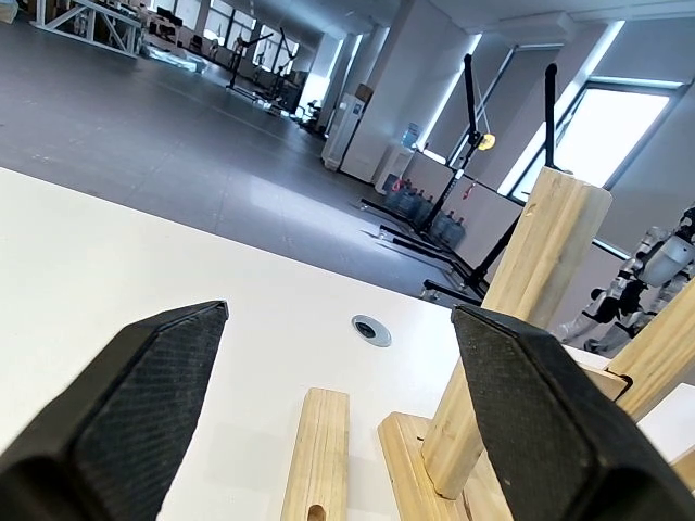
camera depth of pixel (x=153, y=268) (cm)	34
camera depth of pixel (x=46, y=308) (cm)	25
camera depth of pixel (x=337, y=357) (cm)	35
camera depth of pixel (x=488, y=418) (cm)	8
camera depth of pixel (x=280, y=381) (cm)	29
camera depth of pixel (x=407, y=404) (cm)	34
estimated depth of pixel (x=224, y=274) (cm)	39
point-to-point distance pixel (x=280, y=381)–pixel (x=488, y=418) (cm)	24
